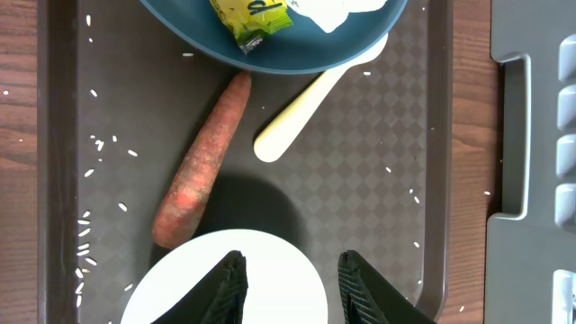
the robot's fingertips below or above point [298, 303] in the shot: Above
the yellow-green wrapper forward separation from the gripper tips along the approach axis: 6.0 inches
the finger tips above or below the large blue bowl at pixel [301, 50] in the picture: Below
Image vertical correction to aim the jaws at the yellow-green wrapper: Up
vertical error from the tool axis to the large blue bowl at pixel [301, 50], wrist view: 2.1 inches up
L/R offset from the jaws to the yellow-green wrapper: 1.0 inches left
